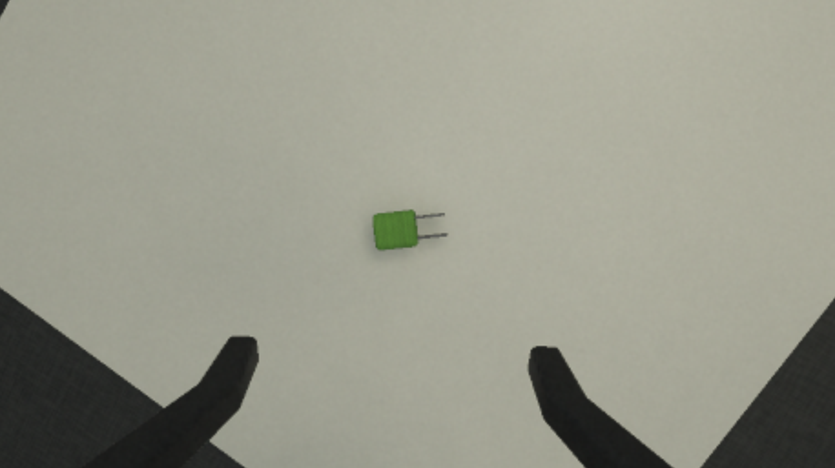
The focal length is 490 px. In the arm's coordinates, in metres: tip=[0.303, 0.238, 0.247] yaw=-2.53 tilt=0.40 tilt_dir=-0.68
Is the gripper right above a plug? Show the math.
Plug: at (400, 230)
Going straight down, the gripper lands at: (431, 253)
Offset right in the image ≈ -0.019 m
Offset up in the image ≈ 0.015 m
Image right, in the arm's axes = (cos(yaw), sin(yaw)) = (cos(-2.53), sin(-2.53)) = (-0.819, -0.574)
Image up, in the arm's axes = (-sin(yaw), cos(yaw)) = (0.574, -0.819)
Move = offset right × image right + offset up × image up = -0.019 × (-0.819, -0.574) + 0.015 × (0.574, -0.819) = (0.024, -0.001) m
Goal = tip + move = (0.303, 0.238) + (0.024, -0.001) = (0.327, 0.237) m
Distance to move = √(0.024² + (-0.001)²) = 0.024 m
Lined up (within 0.02 m)? 0.024 ≥ 0.02, so no
